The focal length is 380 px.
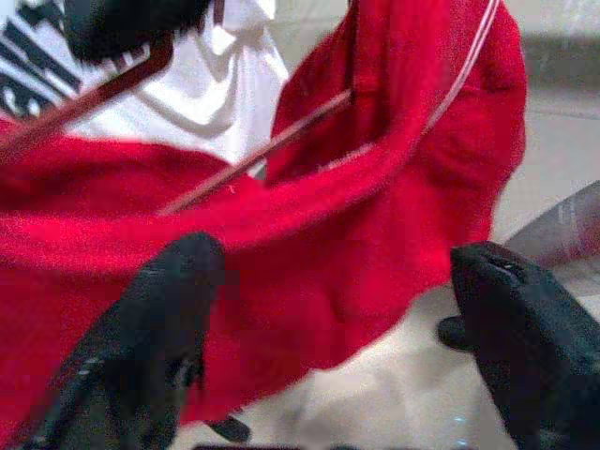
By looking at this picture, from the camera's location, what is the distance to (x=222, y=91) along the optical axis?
0.65 metres

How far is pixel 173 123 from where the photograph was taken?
63.2 centimetres

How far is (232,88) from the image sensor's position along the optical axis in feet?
2.17

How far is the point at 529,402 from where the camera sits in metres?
0.07

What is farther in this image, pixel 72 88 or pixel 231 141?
pixel 231 141

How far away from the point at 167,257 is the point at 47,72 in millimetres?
557

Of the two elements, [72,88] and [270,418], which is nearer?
[72,88]

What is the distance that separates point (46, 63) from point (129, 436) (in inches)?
22.88

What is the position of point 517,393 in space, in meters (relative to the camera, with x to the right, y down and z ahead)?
(0.041, 0.031, 0.072)

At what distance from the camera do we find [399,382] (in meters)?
0.74

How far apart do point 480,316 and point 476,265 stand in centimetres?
1.1

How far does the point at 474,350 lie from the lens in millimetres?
90

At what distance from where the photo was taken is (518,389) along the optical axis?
71 mm

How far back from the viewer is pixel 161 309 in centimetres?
6.8

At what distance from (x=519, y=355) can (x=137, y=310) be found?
0.07 m

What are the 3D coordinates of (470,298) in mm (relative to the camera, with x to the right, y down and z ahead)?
(40, 17, 90)

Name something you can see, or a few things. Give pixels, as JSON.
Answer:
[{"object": "red cloth", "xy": [309, 234]}]

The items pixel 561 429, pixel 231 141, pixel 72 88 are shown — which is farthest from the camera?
pixel 231 141
